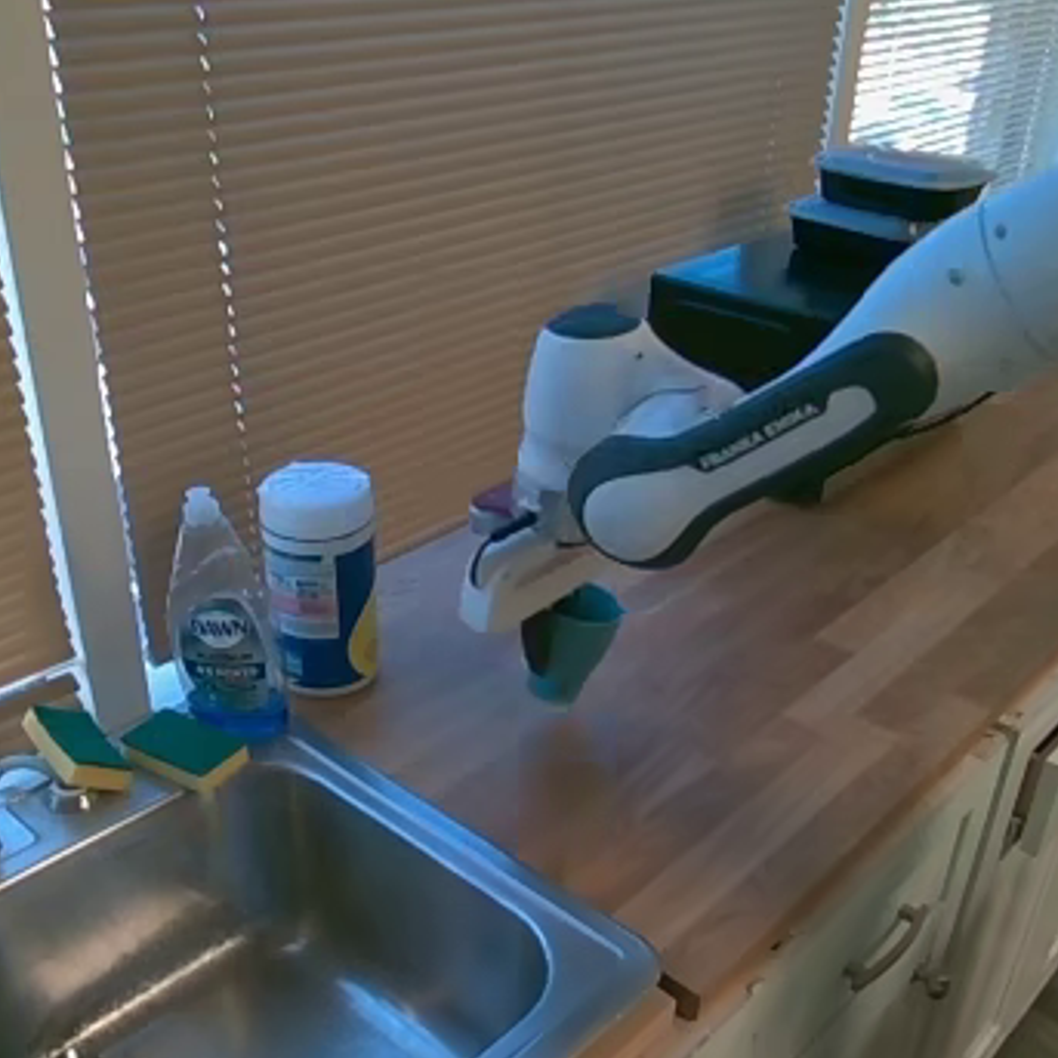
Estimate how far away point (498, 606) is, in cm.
99.4
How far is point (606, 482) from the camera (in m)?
0.836
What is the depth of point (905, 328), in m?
0.735
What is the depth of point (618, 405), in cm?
91.5
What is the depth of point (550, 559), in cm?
102.0
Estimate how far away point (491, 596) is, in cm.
98.3
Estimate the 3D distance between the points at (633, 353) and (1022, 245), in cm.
26.9
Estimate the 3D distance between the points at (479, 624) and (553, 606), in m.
0.099
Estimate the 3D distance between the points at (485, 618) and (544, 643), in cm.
11.9
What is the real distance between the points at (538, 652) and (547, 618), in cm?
4.3
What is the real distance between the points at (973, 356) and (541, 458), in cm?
32.3
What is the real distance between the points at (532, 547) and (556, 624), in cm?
12.7
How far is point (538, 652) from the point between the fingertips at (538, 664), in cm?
3.0
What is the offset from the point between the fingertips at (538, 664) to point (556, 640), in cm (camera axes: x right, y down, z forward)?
1.4, -2.3, -2.4
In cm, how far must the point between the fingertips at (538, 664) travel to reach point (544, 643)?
4.2
